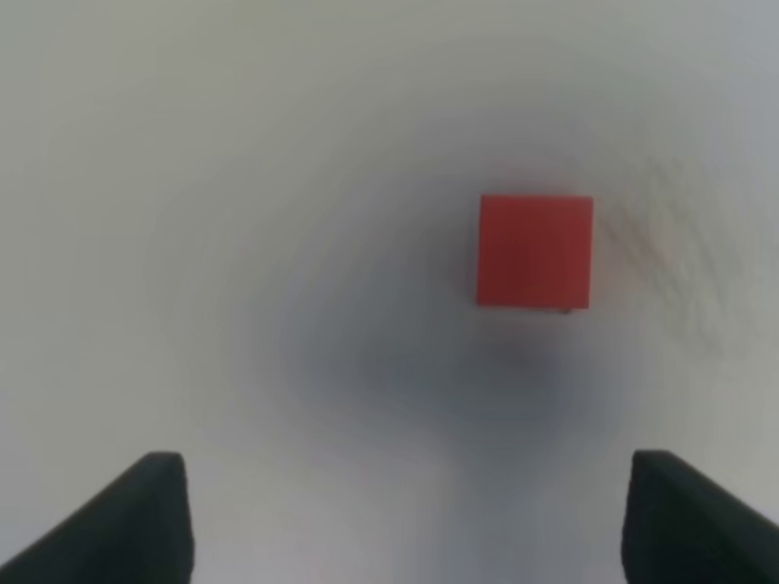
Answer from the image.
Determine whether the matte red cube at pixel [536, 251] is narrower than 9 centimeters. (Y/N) Y
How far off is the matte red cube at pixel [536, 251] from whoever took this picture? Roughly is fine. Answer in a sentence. From the lens, the matte red cube at pixel [536, 251] is about 11 inches away.
